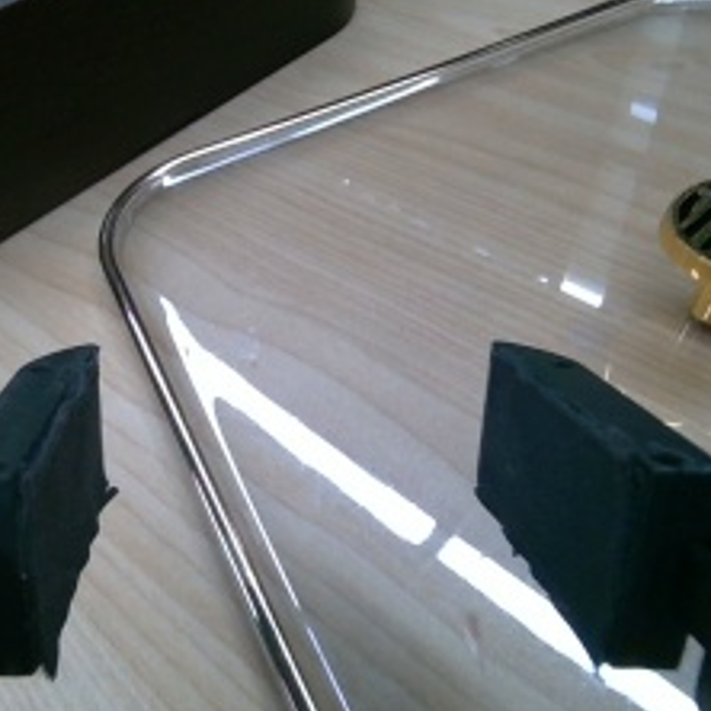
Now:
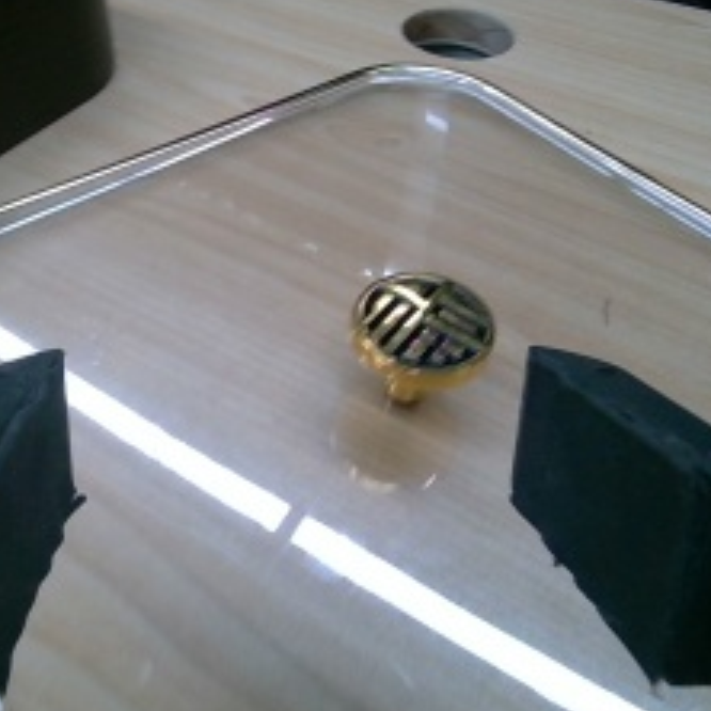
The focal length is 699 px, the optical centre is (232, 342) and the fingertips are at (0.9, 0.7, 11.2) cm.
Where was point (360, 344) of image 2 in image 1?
[676, 249]
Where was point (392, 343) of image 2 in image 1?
out of view
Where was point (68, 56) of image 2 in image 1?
out of view
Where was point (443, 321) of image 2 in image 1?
out of view
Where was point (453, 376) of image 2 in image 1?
out of view
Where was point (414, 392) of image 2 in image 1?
out of view
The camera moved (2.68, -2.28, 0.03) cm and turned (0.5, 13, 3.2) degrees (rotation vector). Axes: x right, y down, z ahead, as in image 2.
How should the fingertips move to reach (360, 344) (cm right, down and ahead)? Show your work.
Match in image 1: (676, 249)
Lens distortion: small
With the camera's turn undone = (676, 249) rotated by (-0.5, -13, -3.2) degrees = (473, 247)
Shift in x = 473 - 360 = 113 px
Pixels from centre = 473 - 232 = 241 px
Depth = (focal length * move right - pixels from centre * move ahead) / shift = (699 * 2.68 - 241 * 0.03) / 113 = (1873.32 - 7.23) / 113 = 1866.09 / 113 = 16.5 cm
Right of the camera = (x - centre x) * depth / focal length = (360 - 232) * 16.5 / 699 = 3.0 cm
Down from the camera = (y - centre y) * depth / focal length = (344 - 342) * 16.5 / 699 = 0.0 cm
From the fingertips = (right, down, depth) - fingertips = (3.0, 0.0, 16.5) - (0.9, 0.7, 11.2) = (2.1, -0.7, 5.3) cm
If I closed now, would that point be between the fingertips? no
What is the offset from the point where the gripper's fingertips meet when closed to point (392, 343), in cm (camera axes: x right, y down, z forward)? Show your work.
Match in image 1: out of view, so can't triangulate
Estimated depth ~ 15.8 cm
Right of the camera = (x - centre x) * depth / focal length = (392 - 232) * 15.8 / 699 = 3.6 cm
Down from the camera = (y - centre y) * depth / focal length = (343 - 342) * 15.8 / 699 = 0.0 cm
From the fingertips = (right, down, depth) - fingertips = (3.6, 0.0, 15.8) - (0.9, 0.7, 11.2) = (2.7, -0.7, 4.6) cm
If I closed now, would that point be between the fingertips? no
